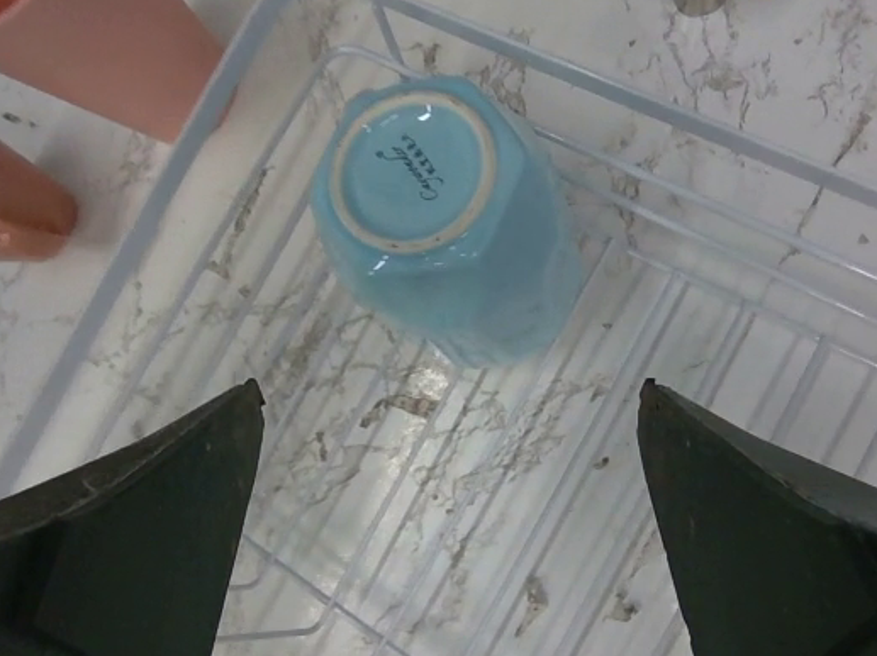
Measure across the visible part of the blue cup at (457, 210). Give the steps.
Actual size ≈ 6.3 cm
Endpoints: (389, 318), (514, 122)
Size in pixels = √((514 - 389)² + (318 - 122)²) = 232 px
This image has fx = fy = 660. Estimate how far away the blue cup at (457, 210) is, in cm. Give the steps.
Depth = focal length · actual size / size in pixels = 660 · 6.3 / 232 = 17.9 cm
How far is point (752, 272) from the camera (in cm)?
27.9
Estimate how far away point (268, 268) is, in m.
0.33
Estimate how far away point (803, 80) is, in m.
0.29
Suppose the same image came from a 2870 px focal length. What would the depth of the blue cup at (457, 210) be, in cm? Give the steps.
Depth = focal length · actual size / size in pixels = 2870 · 6.3 / 232 = 77.9 cm
